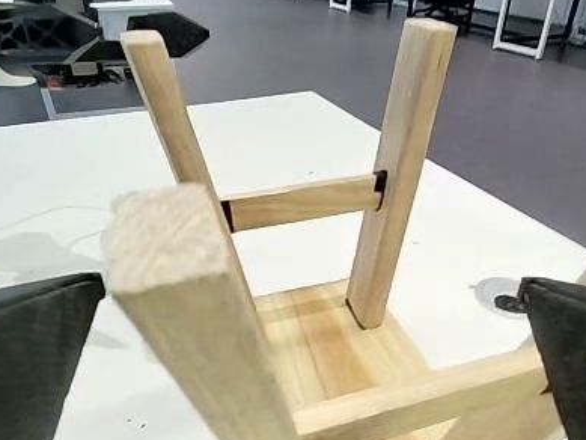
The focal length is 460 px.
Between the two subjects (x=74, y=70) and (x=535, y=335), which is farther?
(x=74, y=70)

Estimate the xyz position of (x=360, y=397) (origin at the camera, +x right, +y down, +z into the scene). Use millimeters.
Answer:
(22, 58, 144)

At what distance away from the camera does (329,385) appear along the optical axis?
10.54 inches

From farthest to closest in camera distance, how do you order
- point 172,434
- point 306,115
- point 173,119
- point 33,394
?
point 306,115 > point 172,434 > point 173,119 > point 33,394

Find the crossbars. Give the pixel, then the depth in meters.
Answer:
(413, 400), 0.141 meters

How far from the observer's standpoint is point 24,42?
31.7 cm

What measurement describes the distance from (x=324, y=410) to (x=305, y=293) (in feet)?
0.663

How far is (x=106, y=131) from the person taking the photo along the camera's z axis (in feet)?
2.394

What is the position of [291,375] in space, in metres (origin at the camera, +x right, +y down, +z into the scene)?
(-0.001, 0.096, 0.273)

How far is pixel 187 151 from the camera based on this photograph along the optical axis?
20.7cm

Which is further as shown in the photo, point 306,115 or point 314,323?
point 306,115

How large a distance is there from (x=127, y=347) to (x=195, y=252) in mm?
311

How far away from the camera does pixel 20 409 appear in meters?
0.076

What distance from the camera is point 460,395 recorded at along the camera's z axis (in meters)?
0.144

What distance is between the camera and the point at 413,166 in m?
0.250

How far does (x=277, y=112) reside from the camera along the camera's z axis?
32.07 inches

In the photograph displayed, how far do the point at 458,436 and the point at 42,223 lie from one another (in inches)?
18.46

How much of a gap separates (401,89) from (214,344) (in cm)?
19.6
